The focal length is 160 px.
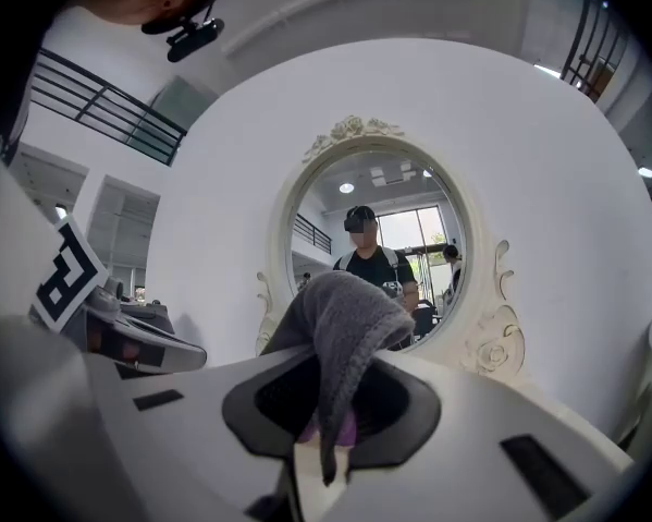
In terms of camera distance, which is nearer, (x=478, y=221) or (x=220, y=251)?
(x=478, y=221)

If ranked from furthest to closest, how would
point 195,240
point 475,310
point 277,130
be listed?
point 195,240, point 277,130, point 475,310

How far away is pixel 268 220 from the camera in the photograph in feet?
1.65

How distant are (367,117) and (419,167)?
0.757 feet

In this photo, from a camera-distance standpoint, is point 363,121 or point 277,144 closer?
point 363,121

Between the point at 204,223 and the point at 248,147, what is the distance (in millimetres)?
401

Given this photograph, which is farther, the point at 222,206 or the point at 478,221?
the point at 222,206

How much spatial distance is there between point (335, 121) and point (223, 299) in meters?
0.74

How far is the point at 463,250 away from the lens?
0.29m

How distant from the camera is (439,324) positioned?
0.986 ft

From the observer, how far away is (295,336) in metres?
0.11

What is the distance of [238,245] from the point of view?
558 mm

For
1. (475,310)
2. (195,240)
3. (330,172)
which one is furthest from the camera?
(195,240)

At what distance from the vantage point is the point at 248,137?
641 mm

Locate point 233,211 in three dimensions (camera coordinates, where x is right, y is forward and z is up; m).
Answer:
(-0.359, 0.585, 0.191)

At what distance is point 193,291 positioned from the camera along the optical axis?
2.166ft

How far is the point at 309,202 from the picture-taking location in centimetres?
48.2

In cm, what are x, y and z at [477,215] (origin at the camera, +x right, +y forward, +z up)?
(31.4, 26.4, 9.8)

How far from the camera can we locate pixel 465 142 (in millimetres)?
288

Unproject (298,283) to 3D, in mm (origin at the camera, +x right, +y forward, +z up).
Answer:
(-74, 444, -62)

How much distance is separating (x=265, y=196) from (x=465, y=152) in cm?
59.3

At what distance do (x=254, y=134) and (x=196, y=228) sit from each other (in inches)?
20.71

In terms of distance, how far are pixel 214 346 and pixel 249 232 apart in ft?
1.60
